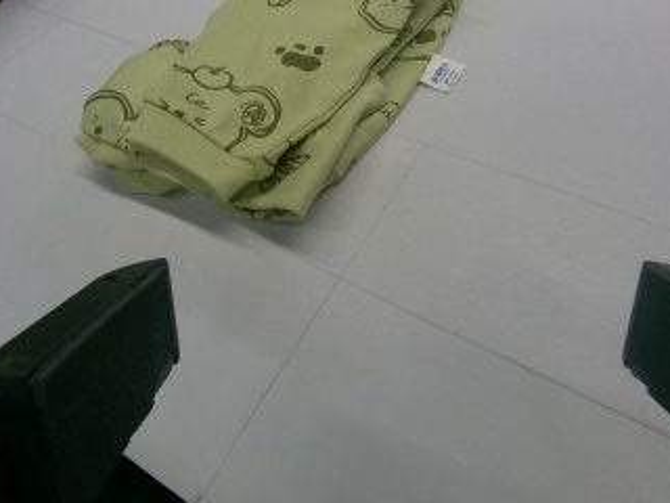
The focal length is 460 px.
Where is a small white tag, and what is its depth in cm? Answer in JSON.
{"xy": [444, 70], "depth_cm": 27.6}
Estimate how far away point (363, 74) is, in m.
0.251
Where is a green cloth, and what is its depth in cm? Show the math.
Pixel: (239, 116)
Edges: (84, 110), (398, 110)
Size in the image = 398 - 84 = 314 px
Physical size ~ 16.9 cm
Depth = focal length * physical size / size in the image = 460 * 16.9 / 314 = 24.8 cm
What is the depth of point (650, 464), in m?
0.163
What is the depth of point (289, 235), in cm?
22.8
